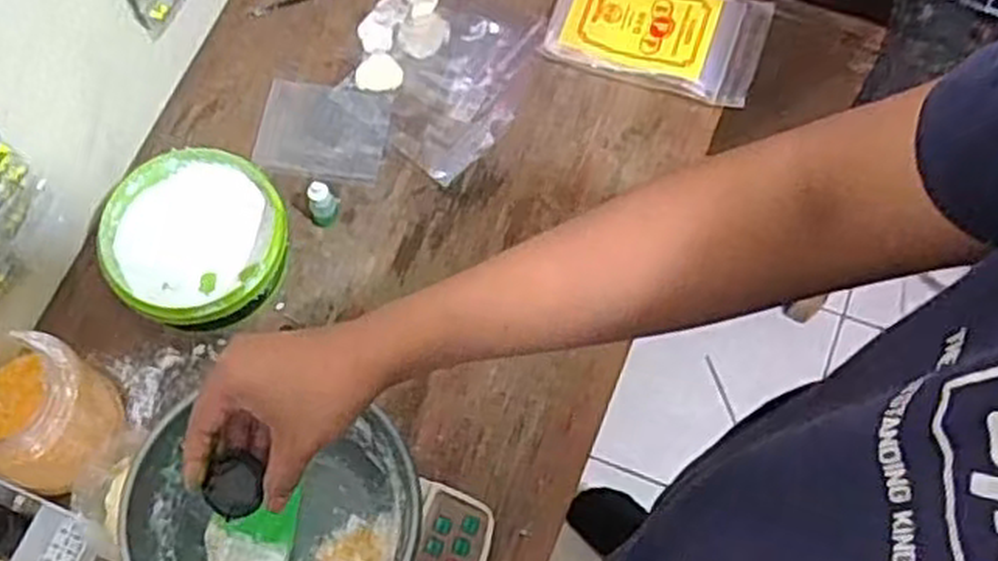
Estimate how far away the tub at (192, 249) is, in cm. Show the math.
Edges: (96, 238), (288, 238)
Actual span ~ 16.8 cm
Span in the image = 288 - 96 = 192 px
Focal length ~ 890 px
Distance from the camera = focal length * actual span / span in the image = 890 * 16.8 / 192 = 77.9 cm
